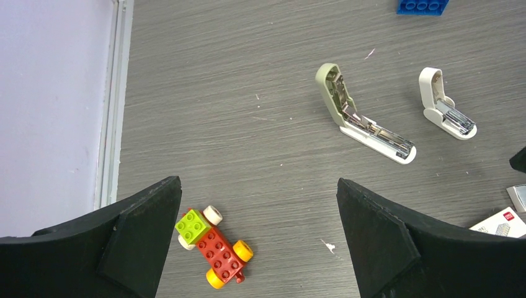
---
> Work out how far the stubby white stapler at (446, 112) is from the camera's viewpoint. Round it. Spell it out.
thirty-four centimetres
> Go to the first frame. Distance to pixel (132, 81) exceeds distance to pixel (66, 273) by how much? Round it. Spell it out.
forty-three centimetres
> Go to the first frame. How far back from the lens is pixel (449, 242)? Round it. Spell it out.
six centimetres
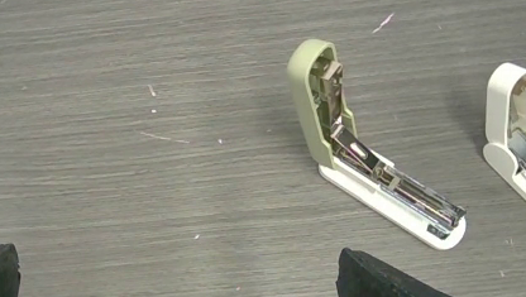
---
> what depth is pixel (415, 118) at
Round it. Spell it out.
forty-one centimetres
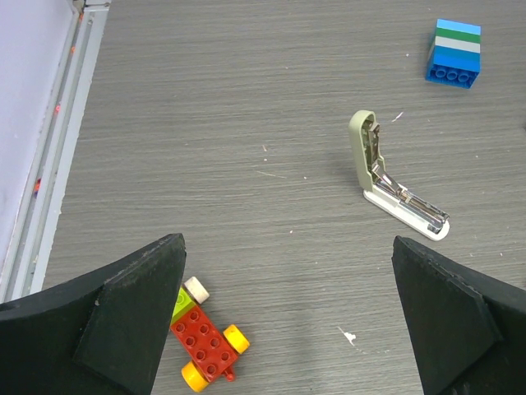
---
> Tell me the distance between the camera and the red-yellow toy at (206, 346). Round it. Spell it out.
thirty-three centimetres
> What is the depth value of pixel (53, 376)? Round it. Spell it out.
seven centimetres
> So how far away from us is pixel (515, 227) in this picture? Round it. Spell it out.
thirty-nine centimetres
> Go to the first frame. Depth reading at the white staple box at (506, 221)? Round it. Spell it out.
thirty centimetres
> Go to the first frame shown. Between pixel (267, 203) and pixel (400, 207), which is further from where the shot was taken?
pixel (267, 203)
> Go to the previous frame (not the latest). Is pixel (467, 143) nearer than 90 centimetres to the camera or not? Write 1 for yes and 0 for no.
1
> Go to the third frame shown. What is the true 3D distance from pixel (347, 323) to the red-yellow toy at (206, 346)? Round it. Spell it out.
fourteen centimetres
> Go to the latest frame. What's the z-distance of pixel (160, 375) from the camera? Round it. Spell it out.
thirty-five centimetres
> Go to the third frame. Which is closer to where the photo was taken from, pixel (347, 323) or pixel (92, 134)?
pixel (347, 323)
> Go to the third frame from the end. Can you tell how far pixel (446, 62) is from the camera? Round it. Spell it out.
thirty-eight centimetres
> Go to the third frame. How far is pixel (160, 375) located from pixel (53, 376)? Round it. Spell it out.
thirty-two centimetres
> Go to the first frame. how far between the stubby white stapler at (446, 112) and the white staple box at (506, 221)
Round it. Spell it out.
fourteen centimetres
